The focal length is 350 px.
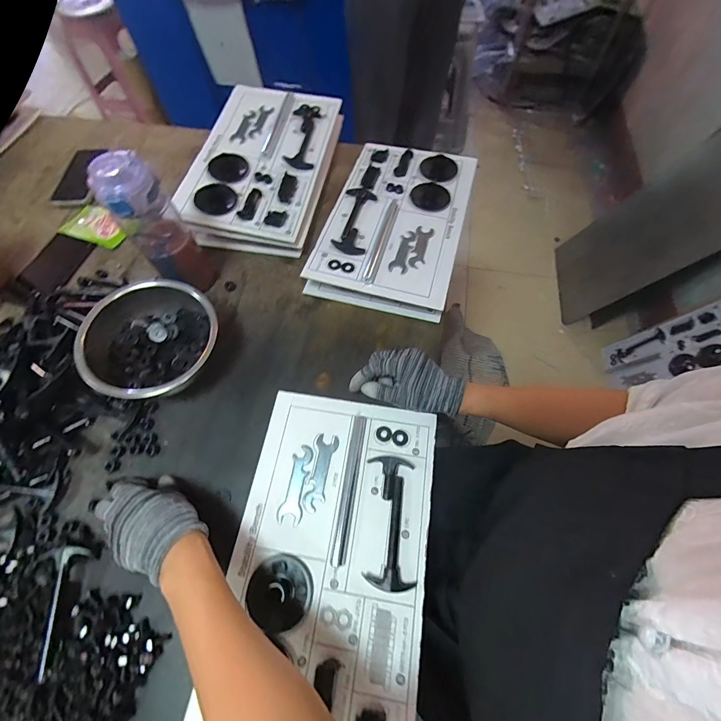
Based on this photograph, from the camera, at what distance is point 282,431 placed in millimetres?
471

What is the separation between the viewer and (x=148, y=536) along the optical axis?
13.67 inches

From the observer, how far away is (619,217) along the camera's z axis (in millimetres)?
1253

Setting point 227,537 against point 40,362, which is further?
point 40,362

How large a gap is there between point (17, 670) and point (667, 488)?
2.021 feet

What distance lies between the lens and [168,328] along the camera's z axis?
525mm

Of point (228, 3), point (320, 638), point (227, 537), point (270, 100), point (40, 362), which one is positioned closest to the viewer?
point (320, 638)

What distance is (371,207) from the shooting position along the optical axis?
2.018ft

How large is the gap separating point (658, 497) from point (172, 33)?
1.902 meters

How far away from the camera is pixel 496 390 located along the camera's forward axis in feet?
1.493

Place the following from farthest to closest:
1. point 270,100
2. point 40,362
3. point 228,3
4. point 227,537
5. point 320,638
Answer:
point 228,3 → point 270,100 → point 40,362 → point 227,537 → point 320,638

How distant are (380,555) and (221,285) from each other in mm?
480

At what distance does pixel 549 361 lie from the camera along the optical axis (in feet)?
4.438

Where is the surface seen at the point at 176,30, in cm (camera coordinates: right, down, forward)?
(-67.6, -121.6, 127.8)

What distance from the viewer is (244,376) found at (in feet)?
1.713

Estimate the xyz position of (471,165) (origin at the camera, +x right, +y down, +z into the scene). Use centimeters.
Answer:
(21.3, -37.7, 66.9)

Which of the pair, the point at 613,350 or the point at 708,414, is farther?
the point at 613,350

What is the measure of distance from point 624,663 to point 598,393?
1.005 ft

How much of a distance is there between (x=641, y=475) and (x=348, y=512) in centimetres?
30.5

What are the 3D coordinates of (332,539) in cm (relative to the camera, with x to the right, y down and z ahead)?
(-3.3, 21.2, 41.2)

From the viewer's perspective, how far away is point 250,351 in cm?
53.8

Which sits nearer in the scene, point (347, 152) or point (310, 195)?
point (310, 195)

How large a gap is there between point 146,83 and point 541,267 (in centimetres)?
189.5
